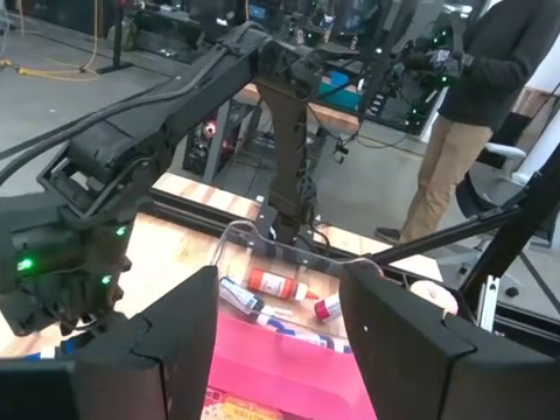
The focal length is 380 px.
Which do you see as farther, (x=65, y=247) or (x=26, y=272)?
(x=65, y=247)

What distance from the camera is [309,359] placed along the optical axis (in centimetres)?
49.9

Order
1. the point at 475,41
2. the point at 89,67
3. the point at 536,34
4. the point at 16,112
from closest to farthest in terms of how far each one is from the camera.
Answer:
1. the point at 536,34
2. the point at 475,41
3. the point at 16,112
4. the point at 89,67

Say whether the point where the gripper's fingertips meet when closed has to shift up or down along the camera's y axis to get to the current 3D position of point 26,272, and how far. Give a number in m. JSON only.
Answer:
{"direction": "down", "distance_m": 0.027}

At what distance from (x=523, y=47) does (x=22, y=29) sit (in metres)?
6.007

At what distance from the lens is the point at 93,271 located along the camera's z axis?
329 mm

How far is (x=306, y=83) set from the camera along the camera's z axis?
18.32 inches

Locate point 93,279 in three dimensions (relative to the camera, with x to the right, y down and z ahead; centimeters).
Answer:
(-17.2, 6.4, 33.5)

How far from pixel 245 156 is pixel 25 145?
1.624 m

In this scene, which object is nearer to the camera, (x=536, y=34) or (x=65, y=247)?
(x=65, y=247)

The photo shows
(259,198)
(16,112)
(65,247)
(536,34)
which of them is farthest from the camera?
(16,112)

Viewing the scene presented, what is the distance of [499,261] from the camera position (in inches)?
26.85

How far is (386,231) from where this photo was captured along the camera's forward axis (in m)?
2.788

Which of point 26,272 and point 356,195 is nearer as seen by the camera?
point 26,272

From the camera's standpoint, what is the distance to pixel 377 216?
2975mm

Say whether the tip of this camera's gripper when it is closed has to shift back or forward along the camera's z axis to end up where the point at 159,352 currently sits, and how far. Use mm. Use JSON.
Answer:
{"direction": "back", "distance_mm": 53}

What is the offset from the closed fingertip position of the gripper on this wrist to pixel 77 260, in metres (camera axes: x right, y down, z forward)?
(-0.172, 0.023, 0.195)

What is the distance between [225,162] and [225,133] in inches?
22.33

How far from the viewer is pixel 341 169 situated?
11.988ft

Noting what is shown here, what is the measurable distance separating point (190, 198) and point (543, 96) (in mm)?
4977

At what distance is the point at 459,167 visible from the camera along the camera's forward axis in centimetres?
187.1

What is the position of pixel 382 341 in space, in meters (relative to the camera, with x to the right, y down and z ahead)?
(0.022, 0.028, 0.083)

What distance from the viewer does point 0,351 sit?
42.0 cm

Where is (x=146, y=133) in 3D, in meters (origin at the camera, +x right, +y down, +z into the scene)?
(-0.113, -0.065, 0.313)

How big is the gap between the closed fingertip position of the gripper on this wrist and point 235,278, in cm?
56.3

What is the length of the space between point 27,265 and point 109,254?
2.90 inches

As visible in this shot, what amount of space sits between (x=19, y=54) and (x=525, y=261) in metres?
5.636
